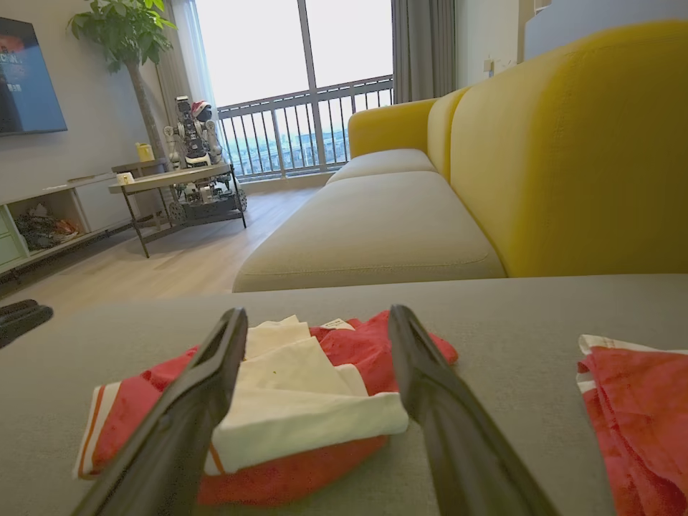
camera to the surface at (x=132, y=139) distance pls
around 3.208 m
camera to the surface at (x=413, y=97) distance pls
around 3.506 m
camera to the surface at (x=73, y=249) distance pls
around 2.607 m
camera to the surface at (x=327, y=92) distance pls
around 3.808 m
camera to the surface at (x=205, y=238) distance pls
around 2.411 m
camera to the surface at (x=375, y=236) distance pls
around 0.778 m
